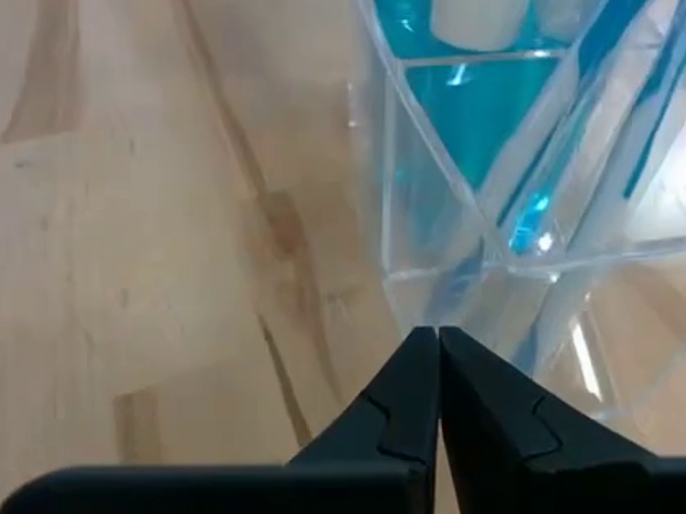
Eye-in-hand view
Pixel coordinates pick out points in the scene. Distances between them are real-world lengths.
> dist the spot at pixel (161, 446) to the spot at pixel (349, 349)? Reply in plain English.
The actual distance between the spot at pixel (161, 446) and the spot at pixel (349, 349) is close to 5.7 centimeters.
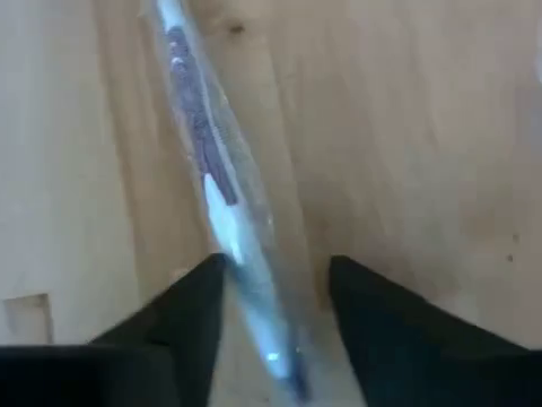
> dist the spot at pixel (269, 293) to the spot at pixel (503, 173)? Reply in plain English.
The actual distance between the spot at pixel (269, 293) and the spot at pixel (503, 173) is close to 5.8 centimeters.
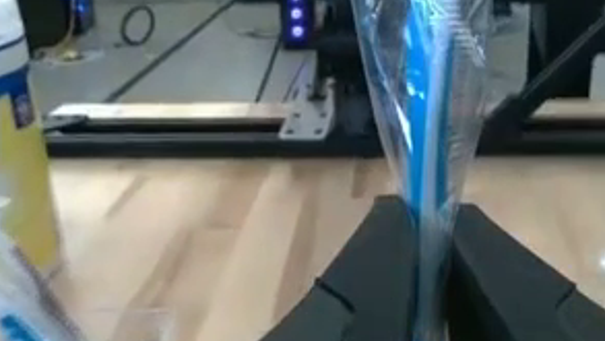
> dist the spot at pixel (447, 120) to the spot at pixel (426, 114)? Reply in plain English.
The actual distance between the spot at pixel (447, 120) and the spot at pixel (426, 114) is close to 0.3 centimeters.
